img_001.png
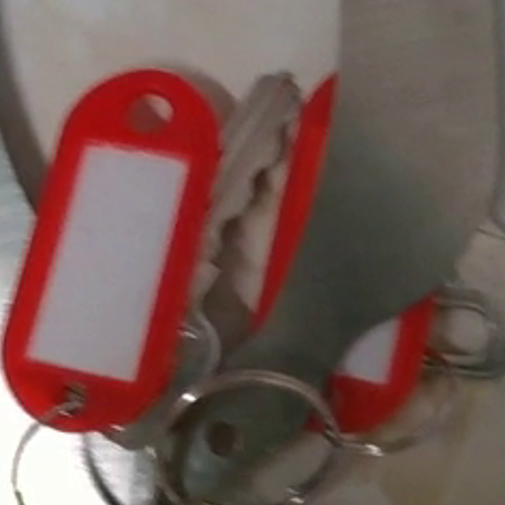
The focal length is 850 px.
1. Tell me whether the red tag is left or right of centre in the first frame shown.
left
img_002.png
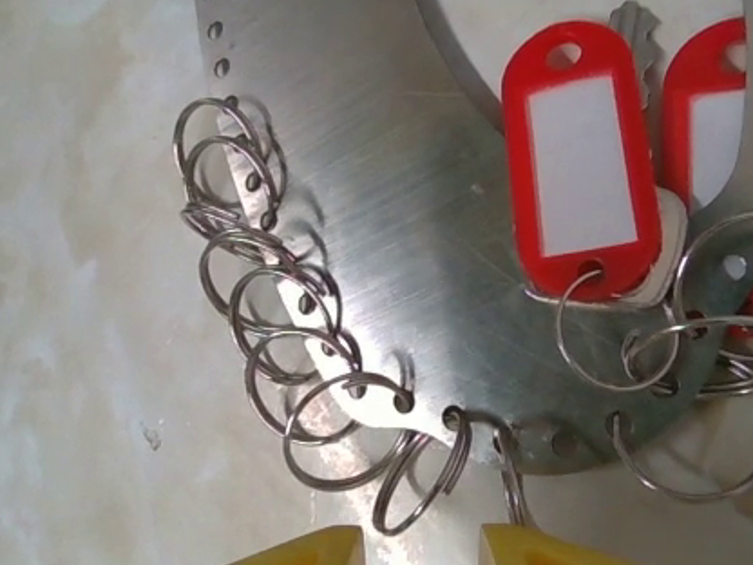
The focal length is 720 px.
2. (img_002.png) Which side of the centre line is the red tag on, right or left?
right
